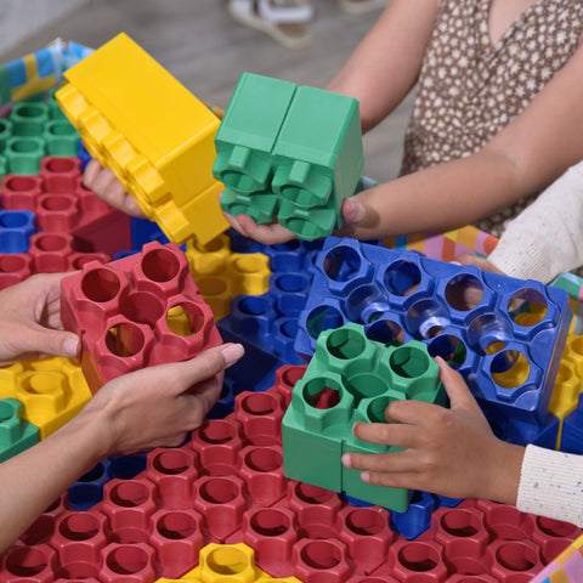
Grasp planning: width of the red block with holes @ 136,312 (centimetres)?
9.0 centimetres
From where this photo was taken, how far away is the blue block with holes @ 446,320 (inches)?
34.5 inches
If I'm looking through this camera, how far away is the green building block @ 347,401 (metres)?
0.799 metres
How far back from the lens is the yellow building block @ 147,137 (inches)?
37.2 inches
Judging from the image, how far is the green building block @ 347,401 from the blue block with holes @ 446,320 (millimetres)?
112 millimetres
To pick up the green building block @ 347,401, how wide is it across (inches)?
3.7 inches
